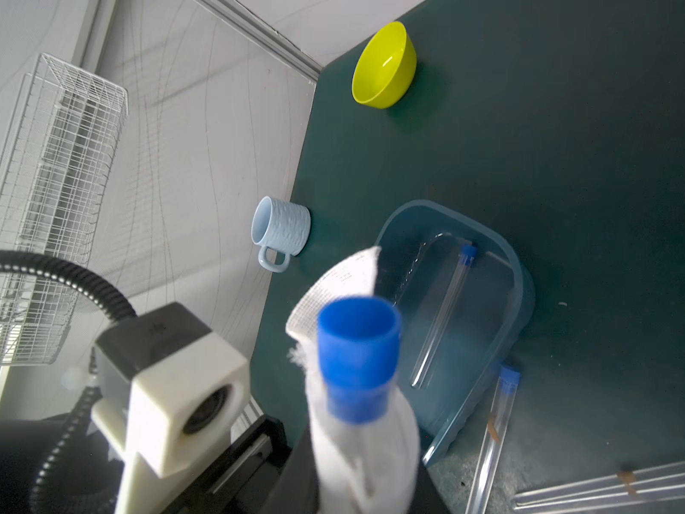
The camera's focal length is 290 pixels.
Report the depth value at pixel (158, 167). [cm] I'd say 56 centimeters.
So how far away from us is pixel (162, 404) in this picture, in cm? The camera is 9 centimeters from pixel (162, 404).
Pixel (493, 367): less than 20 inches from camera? yes
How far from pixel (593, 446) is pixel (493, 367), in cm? Looks like 8 centimeters.
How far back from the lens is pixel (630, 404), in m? About 0.20 meters.
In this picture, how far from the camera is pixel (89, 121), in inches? The depth is 19 inches.
